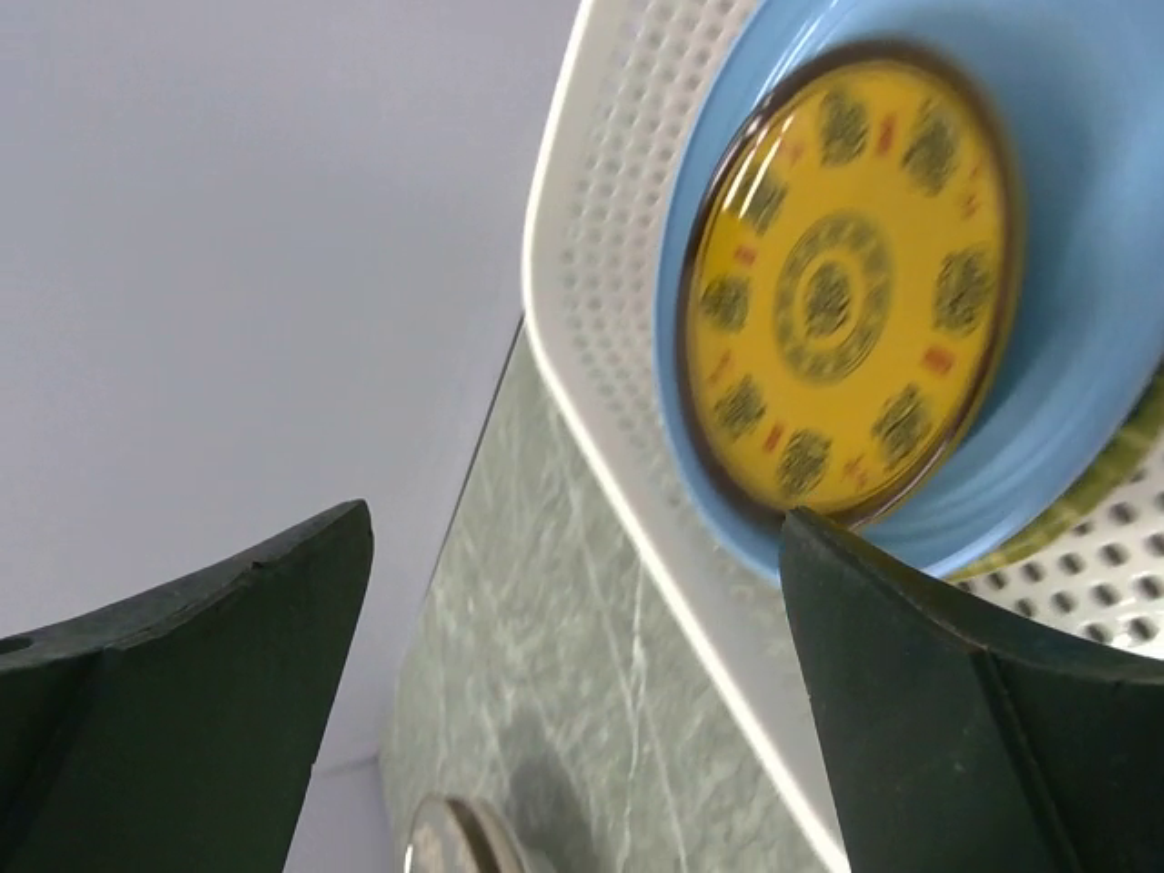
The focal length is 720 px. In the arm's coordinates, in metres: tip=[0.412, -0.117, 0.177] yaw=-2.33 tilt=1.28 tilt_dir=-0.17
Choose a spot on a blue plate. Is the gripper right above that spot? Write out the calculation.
Blue plate: at (1052, 419)
Where the gripper would land: (900, 508)
Offset right in the image ≈ 0.044 m
Offset up in the image ≈ 0.021 m
Image right, in the arm's axes = (cos(yaw), sin(yaw)) = (cos(-2.33), sin(-2.33)) = (-0.688, -0.725)
Image up, in the arm's axes = (-sin(yaw), cos(yaw)) = (0.725, -0.688)
Move = offset right × image right + offset up × image up = 0.044 × (-0.688, -0.725) + 0.021 × (0.725, -0.688) = (-0.015, -0.046) m
Goal = tip + move = (0.412, -0.117) + (-0.015, -0.046) = (0.397, -0.163) m
Distance to move = √((-0.015)² + (-0.046)²) = 0.048 m
Lined up (within 0.02 m)? 0.048 ≥ 0.02, so no
